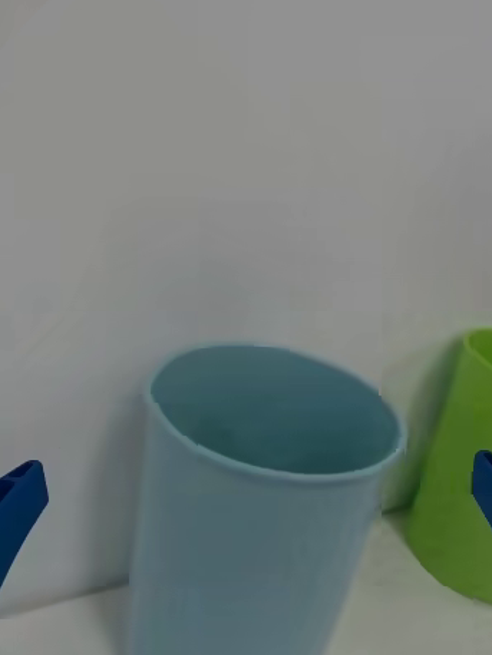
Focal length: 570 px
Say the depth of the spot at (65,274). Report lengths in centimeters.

36.8

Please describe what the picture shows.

The picture shows a light blue, open-topped container beside a partly visible lime green one on a white surface against a pale wall, with dark blue gripper fingertips at the left and right edges.

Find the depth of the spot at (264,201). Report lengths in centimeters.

41.0

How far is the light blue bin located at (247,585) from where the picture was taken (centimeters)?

32.1

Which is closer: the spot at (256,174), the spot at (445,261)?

spot at (256,174)

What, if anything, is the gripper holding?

Nothing

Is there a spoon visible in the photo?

No

